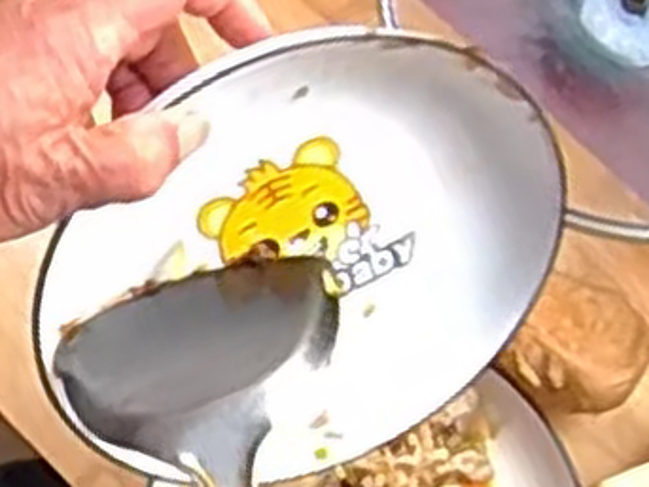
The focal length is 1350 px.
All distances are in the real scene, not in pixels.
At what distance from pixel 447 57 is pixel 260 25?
6.5 cm

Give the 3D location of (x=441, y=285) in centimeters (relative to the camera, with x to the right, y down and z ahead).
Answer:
(4.8, 1.7, 55.0)

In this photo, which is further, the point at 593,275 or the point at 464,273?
the point at 593,275

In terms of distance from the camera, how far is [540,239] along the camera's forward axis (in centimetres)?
54.0

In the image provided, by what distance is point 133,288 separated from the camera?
488 mm

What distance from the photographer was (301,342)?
17.10 inches

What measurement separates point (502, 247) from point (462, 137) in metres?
0.052

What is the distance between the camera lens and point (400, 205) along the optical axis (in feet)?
1.735

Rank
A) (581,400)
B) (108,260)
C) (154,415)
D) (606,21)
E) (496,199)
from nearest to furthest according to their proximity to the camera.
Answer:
(154,415) → (108,260) → (496,199) → (581,400) → (606,21)

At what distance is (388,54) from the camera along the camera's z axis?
45.6 cm

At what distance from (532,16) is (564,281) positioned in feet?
0.504

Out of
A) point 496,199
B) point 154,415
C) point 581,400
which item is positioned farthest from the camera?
point 581,400

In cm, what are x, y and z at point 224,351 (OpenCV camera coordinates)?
(-3.3, 3.6, 44.5)

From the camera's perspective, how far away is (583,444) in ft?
2.185

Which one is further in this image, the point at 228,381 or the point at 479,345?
the point at 479,345

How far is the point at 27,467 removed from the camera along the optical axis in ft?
4.516

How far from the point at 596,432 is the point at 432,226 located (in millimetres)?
185

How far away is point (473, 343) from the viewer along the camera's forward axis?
557mm

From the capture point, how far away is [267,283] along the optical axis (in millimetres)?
482

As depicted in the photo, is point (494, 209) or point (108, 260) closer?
point (108, 260)

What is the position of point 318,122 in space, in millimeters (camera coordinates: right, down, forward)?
(-2, -44, 487)

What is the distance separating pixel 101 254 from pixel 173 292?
3.2cm

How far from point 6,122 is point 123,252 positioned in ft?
0.312
